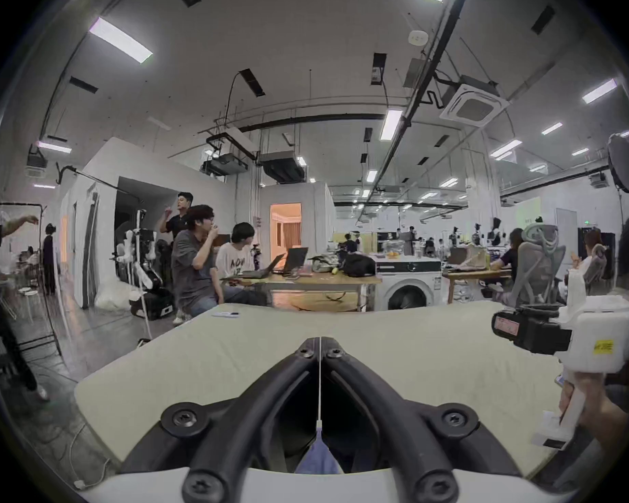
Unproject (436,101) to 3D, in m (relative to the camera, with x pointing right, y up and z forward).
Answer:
(2.319, 2.885, 2.494)

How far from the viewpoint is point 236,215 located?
6006 mm

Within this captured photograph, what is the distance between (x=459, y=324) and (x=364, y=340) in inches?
21.54

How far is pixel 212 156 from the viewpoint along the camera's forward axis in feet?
15.759

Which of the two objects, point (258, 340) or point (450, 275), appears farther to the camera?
point (450, 275)

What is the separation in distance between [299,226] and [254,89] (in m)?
4.616

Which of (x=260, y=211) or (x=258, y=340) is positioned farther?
(x=260, y=211)

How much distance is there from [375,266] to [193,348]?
4.319 ft

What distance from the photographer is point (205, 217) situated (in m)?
1.414

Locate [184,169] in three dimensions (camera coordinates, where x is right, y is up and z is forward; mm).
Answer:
(-3384, 2118, 4028)

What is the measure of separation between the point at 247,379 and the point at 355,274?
110.7cm

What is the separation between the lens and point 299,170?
5755 mm

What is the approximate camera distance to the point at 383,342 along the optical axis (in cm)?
73.3

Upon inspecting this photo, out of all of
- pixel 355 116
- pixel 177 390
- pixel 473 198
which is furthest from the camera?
pixel 473 198

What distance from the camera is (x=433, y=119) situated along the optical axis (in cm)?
463.9

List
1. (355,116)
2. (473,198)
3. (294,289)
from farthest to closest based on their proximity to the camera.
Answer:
1. (473,198)
2. (355,116)
3. (294,289)

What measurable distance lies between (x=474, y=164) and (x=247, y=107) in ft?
25.011

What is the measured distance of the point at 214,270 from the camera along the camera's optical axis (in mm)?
1544

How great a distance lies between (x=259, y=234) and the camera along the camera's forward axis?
646.5 centimetres

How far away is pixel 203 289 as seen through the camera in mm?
1389

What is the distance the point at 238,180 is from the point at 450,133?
7845 mm

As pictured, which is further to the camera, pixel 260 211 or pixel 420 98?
pixel 260 211

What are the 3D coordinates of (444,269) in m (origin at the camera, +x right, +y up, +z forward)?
(1.147, -0.157, 1.458)
